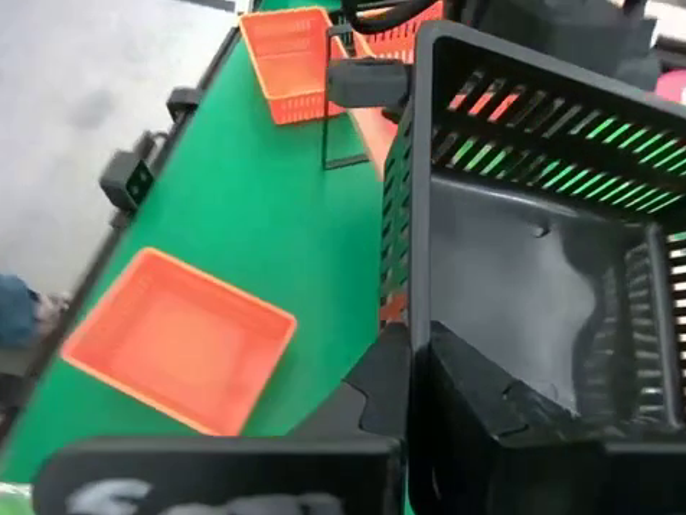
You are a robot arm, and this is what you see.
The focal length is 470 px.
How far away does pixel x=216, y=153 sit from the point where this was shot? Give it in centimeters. 55.5 cm
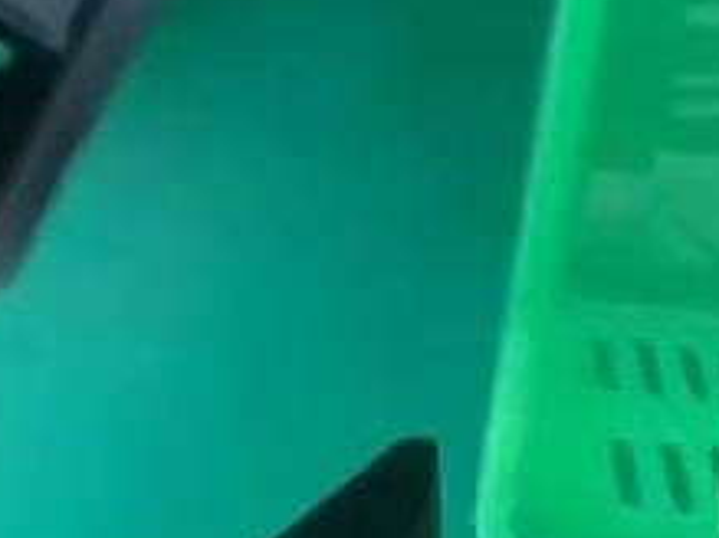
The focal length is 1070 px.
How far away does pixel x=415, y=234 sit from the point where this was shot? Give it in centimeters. 16.5 cm
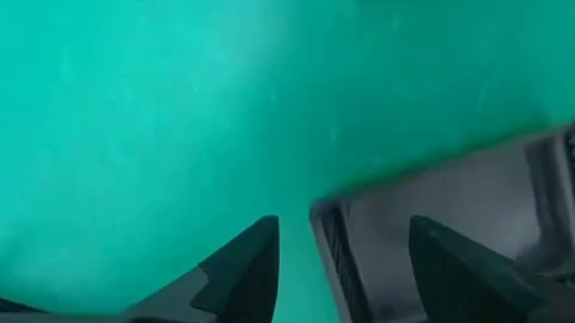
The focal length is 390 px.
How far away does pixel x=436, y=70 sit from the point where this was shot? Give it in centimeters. 19.4 cm
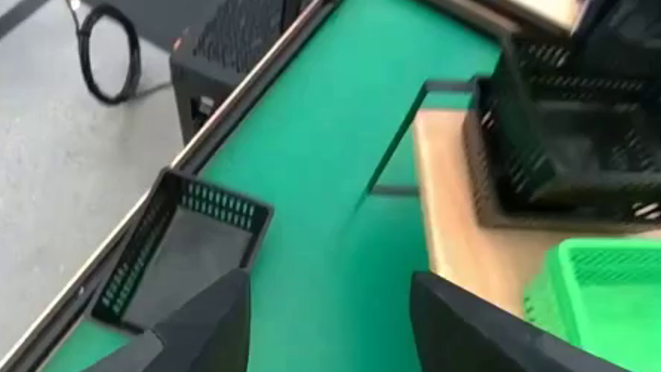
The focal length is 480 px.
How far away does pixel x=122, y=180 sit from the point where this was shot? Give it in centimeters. 133.1 cm
